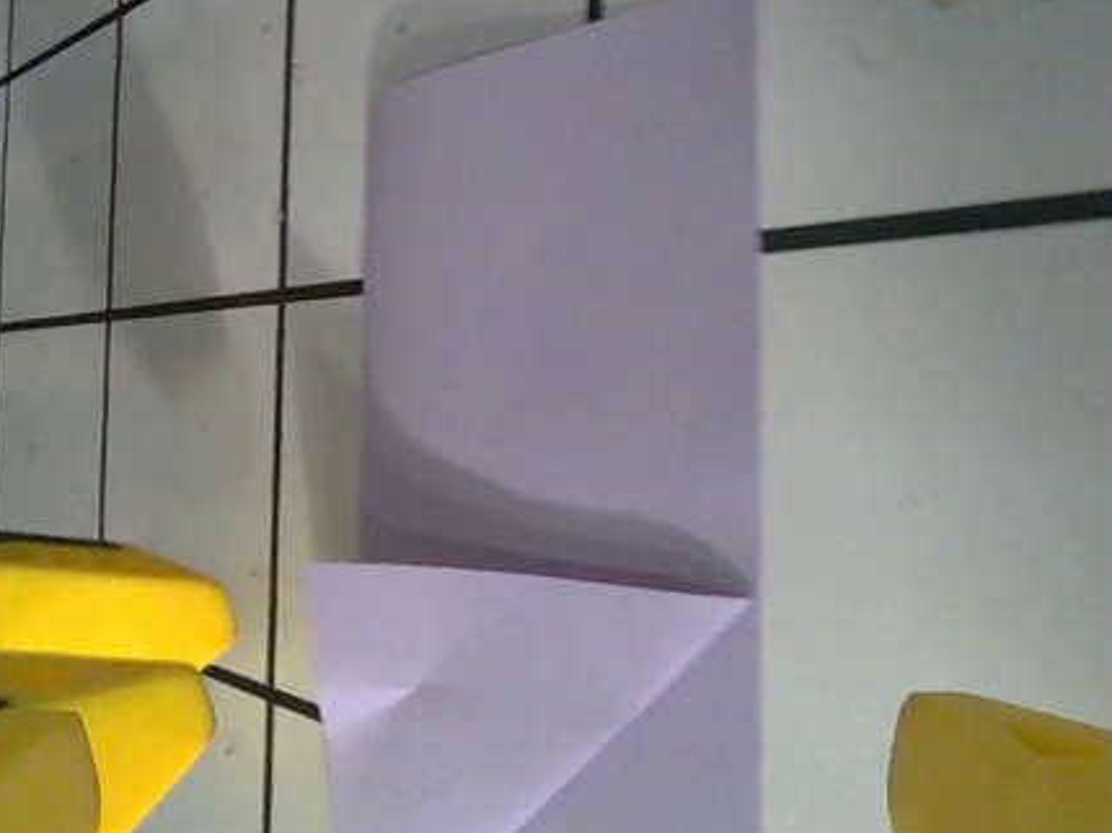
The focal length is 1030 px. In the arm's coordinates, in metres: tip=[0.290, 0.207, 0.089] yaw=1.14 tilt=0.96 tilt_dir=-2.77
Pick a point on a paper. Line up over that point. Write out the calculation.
Paper: pixel (534, 653)
Spot straight below the gripper: (875, 667)
Error right in the picture ≈ -0.067 m
Error up in the picture ≈ -0.002 m
Picture right, in the arm's axes = (cos(yaw), sin(yaw)) = (cos(1.14), sin(1.14)) = (0.418, 0.909)
Picture up, in the arm's axes = (-sin(yaw), cos(yaw)) = (-0.909, 0.418)
Move = error right * picture right + error up * picture up = -0.067 * (0.418, 0.909) + (-0.002) * (-0.909, 0.418) = (-0.026, -0.062) m
Target = tip + move = (0.290, 0.207) + (-0.026, -0.062) = (0.264, 0.145) m
Length of the move = sqrt((-0.026)^2 + (-0.062)^2) = 0.067 m
Already lined up (within 0.02 m)? 0.067 >= 0.02, so no
